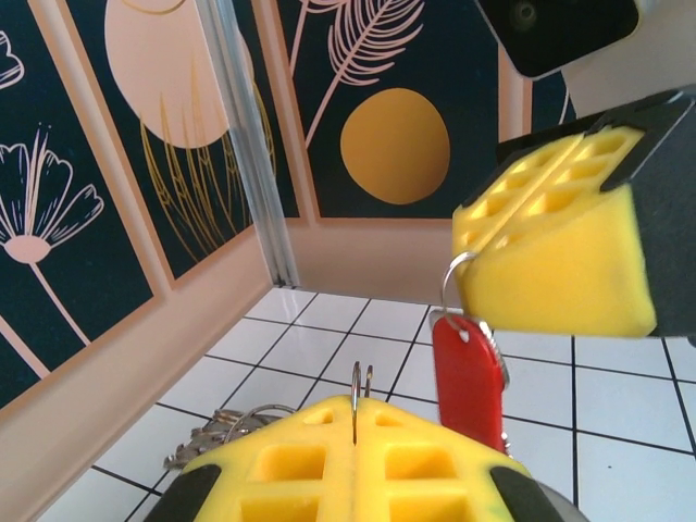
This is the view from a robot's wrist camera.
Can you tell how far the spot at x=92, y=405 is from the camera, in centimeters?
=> The depth is 52.5 cm.
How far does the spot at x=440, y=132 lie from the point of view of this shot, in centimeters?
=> Looks like 62.8 cm.
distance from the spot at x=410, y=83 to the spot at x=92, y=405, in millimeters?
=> Close to 597 mm.
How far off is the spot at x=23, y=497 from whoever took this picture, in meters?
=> That's 0.453 m.
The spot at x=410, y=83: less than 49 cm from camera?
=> no
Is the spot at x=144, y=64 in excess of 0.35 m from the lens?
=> yes
